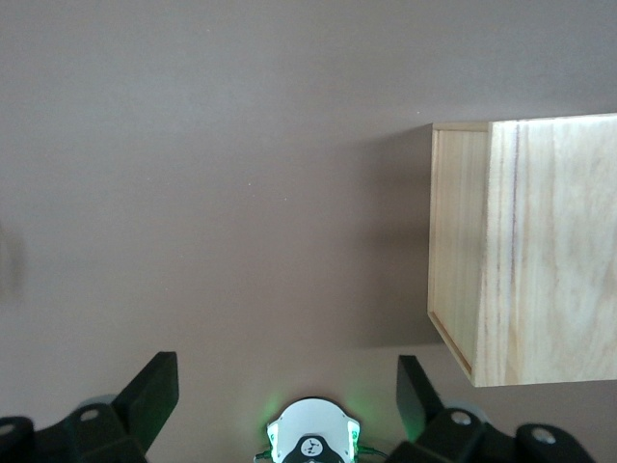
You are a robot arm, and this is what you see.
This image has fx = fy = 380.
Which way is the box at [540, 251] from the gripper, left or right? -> right
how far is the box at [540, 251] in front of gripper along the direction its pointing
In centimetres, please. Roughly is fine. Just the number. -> 28
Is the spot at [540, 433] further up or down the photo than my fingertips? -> down
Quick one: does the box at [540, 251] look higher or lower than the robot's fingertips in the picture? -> higher
